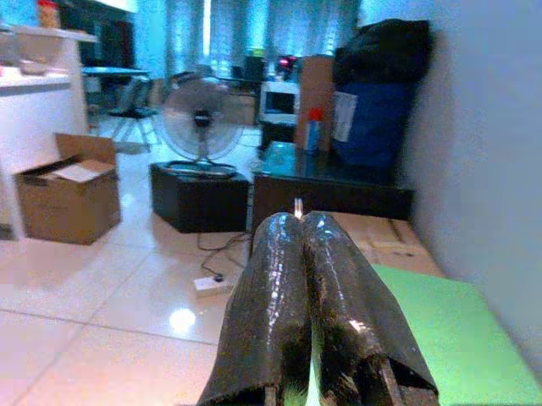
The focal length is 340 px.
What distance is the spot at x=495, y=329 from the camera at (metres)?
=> Estimated at 0.592 metres.
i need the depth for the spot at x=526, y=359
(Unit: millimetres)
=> I'd estimate 543 millimetres.
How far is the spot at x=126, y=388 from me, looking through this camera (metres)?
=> Looks like 0.884 metres.
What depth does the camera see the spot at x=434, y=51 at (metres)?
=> Roughly 0.993 metres from the viewpoint.
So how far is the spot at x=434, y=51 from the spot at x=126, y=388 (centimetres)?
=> Somewhere around 126.8 centimetres.
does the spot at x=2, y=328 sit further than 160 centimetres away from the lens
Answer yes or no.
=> No
